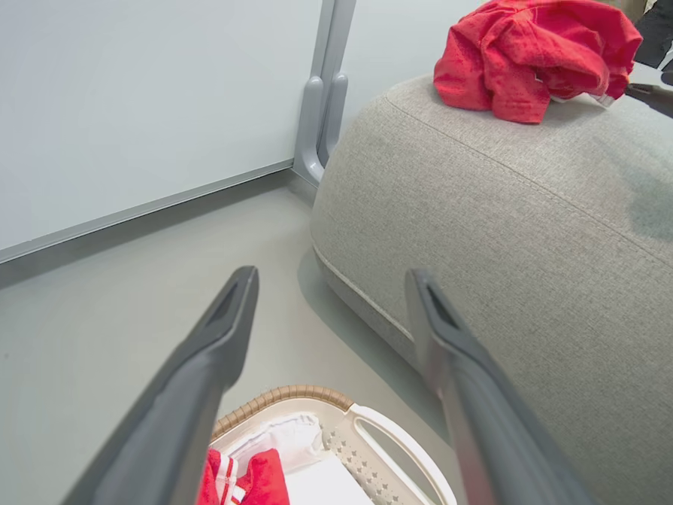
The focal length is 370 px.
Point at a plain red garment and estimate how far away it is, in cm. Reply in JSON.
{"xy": [535, 50], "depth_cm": 30.8}
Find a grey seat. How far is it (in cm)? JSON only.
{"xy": [606, 241], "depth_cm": 28.8}
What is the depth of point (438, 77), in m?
0.376
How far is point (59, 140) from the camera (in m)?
0.424
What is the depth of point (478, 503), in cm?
6.2
